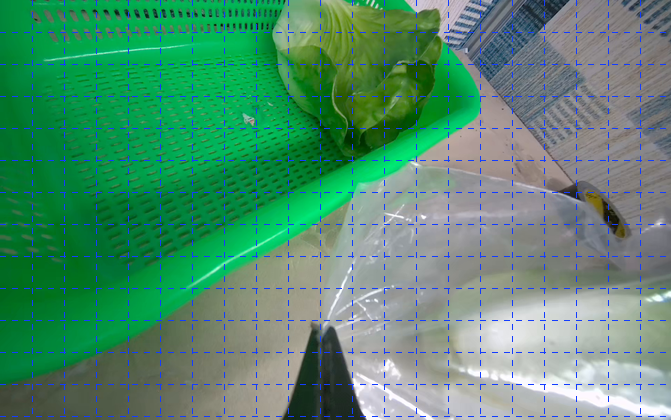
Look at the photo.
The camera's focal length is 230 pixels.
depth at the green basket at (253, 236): 9.2 centimetres
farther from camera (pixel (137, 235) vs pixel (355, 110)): Pixel (355, 110)
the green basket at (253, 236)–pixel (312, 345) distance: 4.3 centimetres
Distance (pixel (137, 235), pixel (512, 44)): 72.7 centimetres
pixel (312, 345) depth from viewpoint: 8.1 centimetres
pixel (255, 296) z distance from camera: 16.7 centimetres
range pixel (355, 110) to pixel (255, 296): 15.5 centimetres
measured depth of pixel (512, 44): 51.1 centimetres
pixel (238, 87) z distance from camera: 24.4 centimetres
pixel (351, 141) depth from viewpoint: 21.4 centimetres
